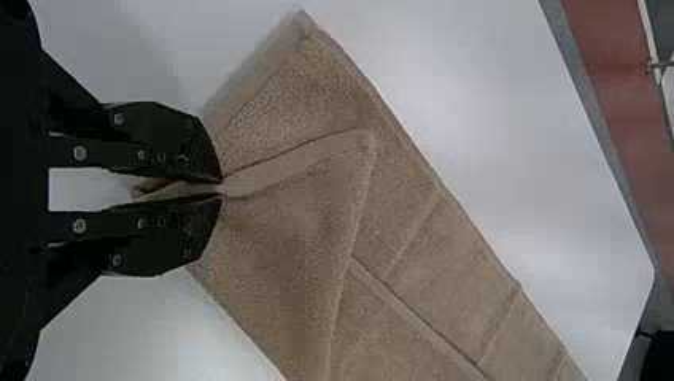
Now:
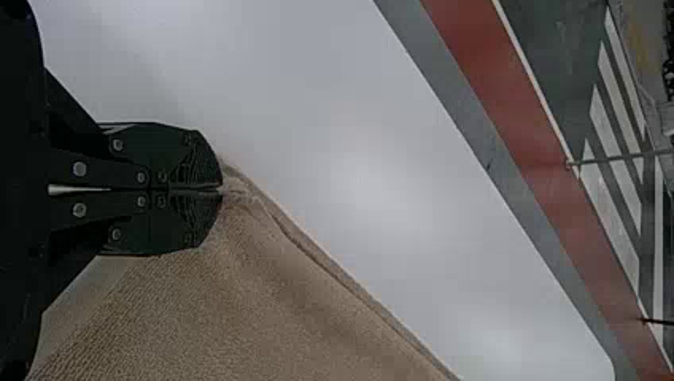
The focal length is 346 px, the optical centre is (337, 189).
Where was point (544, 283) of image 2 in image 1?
[600, 182]
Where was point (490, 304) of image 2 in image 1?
[536, 196]
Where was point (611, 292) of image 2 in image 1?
[662, 212]
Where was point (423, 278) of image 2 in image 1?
[466, 159]
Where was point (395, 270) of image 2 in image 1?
[435, 146]
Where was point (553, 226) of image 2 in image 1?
[614, 137]
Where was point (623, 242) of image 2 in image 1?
out of view
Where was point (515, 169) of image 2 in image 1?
[582, 70]
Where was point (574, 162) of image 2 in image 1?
[658, 64]
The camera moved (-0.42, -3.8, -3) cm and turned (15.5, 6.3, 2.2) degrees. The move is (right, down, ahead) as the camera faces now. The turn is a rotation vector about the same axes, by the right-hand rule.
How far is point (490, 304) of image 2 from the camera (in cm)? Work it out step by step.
Same point in image 1: (536, 196)
Lens distortion: small
Without the rotation = (536, 196) rotated by (-15.5, -6.3, -2.2) degrees = (497, 282)
Shift in y = 282 - 304 = -22 px
Pixels from centre = 282 - 189 = 93 px
Depth = (focal length × move down - pixels from centre × move ahead) / shift = (346 × (-3.8) - 93 × (-3)) / (-22) = (-1314.8 - (-279)) / (-22) = -1035.8 / (-22) = 47.1 cm
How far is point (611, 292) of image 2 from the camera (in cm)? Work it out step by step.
Same point in image 1: (662, 212)
Lens distortion: small
Without the rotation = (662, 212) rotated by (-15.5, -6.3, -2.2) degrees = (612, 292)
Shift in x = 612 - 611 = 1 px, too small to triangulate
Depth by eye ≈ 368.8 cm
